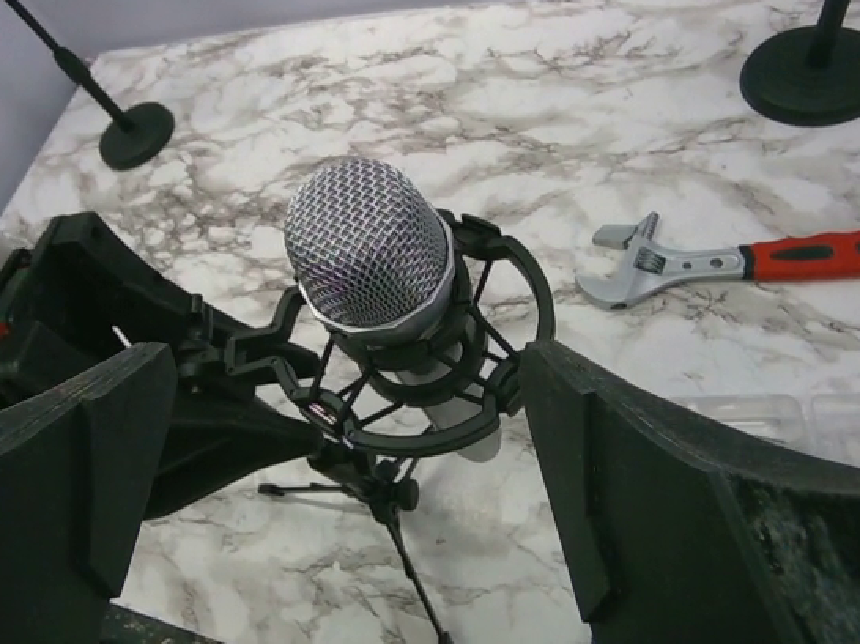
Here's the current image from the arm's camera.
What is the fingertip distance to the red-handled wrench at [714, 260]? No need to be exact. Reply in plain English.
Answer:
It measures 43 centimetres.
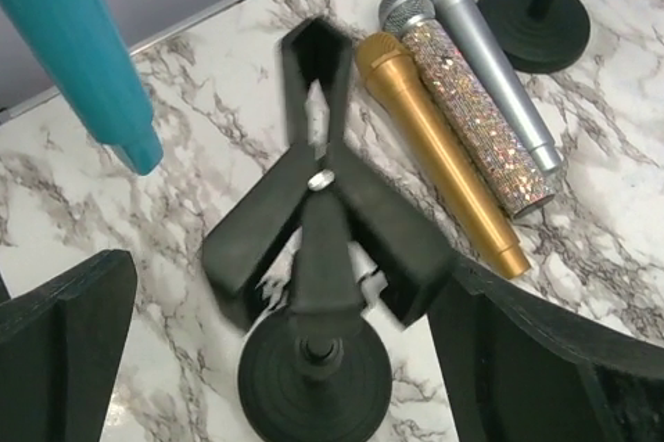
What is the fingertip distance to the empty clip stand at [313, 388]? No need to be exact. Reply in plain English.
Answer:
It measures 26 centimetres.
